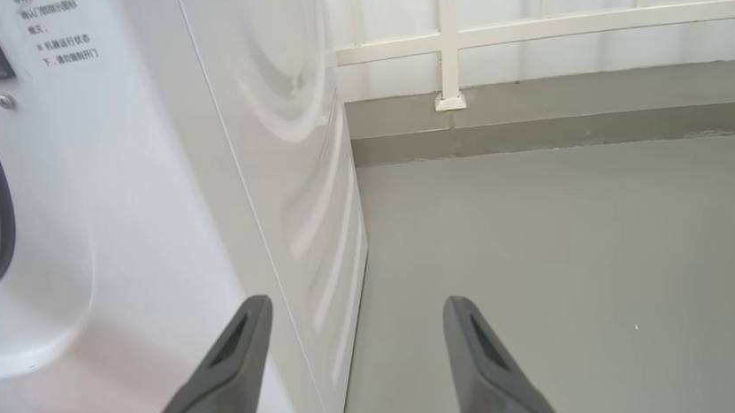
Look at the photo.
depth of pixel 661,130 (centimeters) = 113.0
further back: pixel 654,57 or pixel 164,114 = pixel 654,57
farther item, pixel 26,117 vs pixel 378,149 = pixel 378,149
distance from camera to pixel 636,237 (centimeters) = 83.3
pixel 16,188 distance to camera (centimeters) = 29.6
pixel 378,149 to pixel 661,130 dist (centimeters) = 69.9
